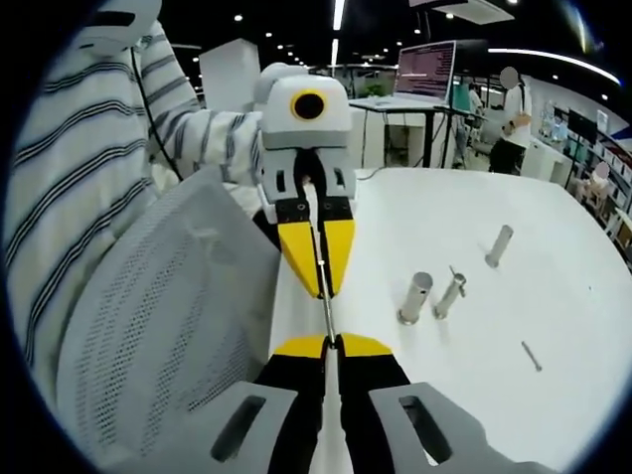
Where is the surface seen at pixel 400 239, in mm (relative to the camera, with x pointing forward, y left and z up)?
(298, -127, -4)

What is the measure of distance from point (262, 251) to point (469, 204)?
41.3cm

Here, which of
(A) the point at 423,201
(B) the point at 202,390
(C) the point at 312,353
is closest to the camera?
(C) the point at 312,353

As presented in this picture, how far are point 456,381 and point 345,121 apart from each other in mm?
258

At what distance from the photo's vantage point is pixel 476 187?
410 millimetres

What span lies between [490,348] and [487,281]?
0.330 feet

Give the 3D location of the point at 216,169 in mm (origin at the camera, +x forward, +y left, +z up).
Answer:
(245, 132, 89)

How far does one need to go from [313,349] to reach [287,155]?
147 millimetres

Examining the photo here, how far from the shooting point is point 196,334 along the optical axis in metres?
0.17

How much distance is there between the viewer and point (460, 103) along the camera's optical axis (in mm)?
1161

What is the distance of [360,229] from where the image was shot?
32.9cm

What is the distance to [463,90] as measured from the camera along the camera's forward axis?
1074 mm

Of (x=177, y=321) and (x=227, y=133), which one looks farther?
(x=227, y=133)

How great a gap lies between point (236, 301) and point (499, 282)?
0.35 meters

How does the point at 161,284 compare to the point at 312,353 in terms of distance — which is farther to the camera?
the point at 161,284

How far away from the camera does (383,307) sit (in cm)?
21.7

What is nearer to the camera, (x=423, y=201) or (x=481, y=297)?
(x=481, y=297)

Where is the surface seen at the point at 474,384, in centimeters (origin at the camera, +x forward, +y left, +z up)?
(12.3, -15.4, -14.4)

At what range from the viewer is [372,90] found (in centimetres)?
245.5

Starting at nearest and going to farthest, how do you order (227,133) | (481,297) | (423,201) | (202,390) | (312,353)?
1. (312,353)
2. (202,390)
3. (481,297)
4. (227,133)
5. (423,201)

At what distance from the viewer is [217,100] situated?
3164mm

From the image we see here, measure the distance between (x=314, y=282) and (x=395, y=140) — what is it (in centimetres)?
259.5

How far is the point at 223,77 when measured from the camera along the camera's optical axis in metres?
2.89
